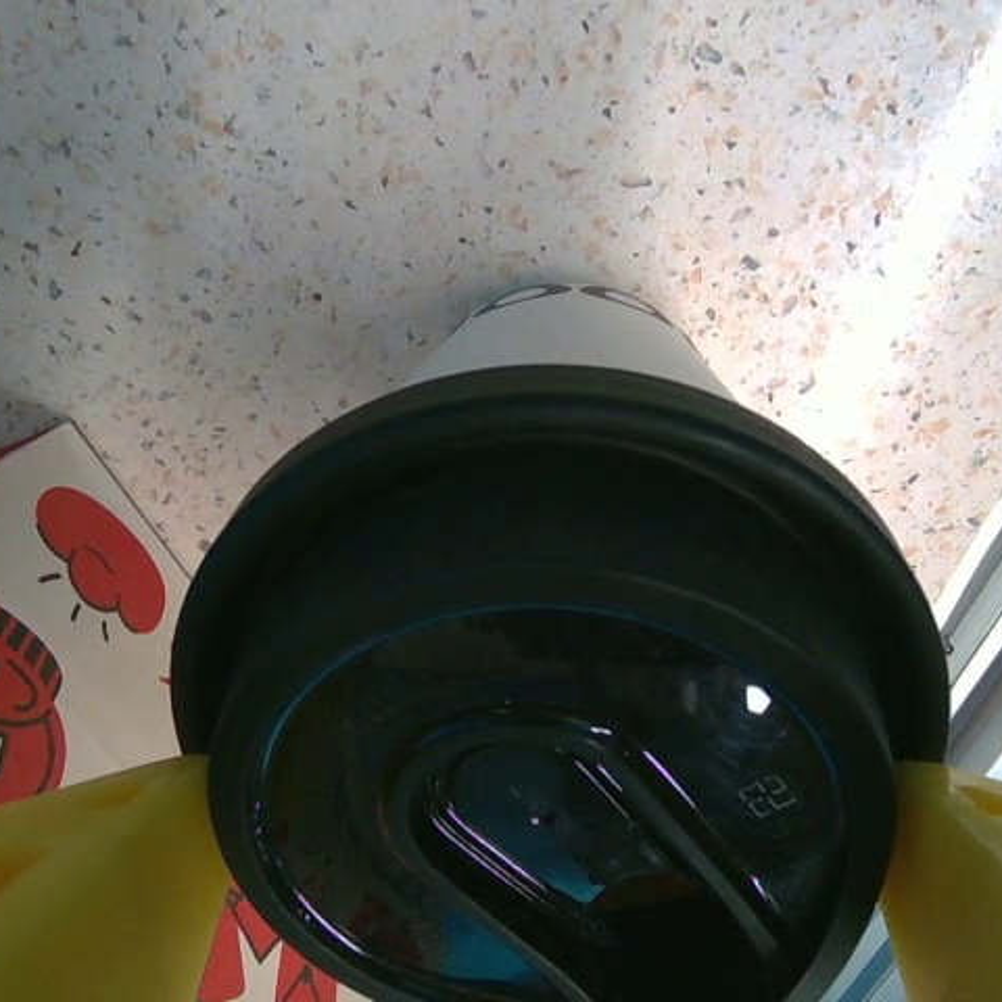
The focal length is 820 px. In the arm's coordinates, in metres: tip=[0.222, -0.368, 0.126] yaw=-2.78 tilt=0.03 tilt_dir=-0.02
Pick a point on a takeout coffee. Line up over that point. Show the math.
Takeout coffee: at (560, 689)
Spot straight below the gripper: (549, 798)
Gap right in the image: about 0.001 m
Gap up in the image: about 0.021 m
Image right, in the arm's axes = (cos(yaw), sin(yaw)) = (cos(-2.78), sin(-2.78)) = (-0.935, -0.354)
Image up, in the arm's axes = (-sin(yaw), cos(yaw)) = (0.354, -0.935)
Move = gap right * image right + gap up * image up = 0.001 * (-0.935, -0.354) + 0.021 * (0.354, -0.935) = (0.006, -0.020) m
Goal = tip + move = (0.222, -0.368) + (0.006, -0.020) = (0.228, -0.388) m
Distance to move = sqrt(0.006^2 + (-0.020)^2) = 0.021 m
Lined up to begin with (within 0.02 m)? 0.021 >= 0.02, so no
